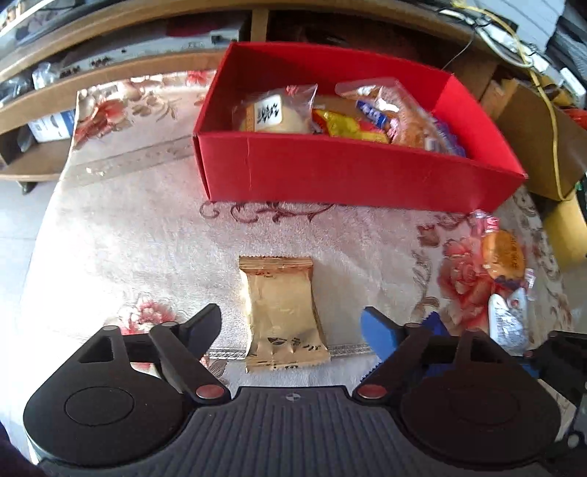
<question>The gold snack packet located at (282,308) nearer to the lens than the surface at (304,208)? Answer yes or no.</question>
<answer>Yes.</answer>
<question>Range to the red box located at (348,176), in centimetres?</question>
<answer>That's 19.1 centimetres.</answer>
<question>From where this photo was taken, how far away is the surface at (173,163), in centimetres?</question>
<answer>It's 23.0 centimetres away.</answer>
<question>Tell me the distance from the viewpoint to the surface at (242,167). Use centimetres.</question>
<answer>The depth is 18.0 centimetres.</answer>
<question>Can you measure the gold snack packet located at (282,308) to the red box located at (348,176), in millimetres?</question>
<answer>Roughly 103 millimetres in a straight line.</answer>
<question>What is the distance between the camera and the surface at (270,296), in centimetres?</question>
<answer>That's 17.5 centimetres.</answer>
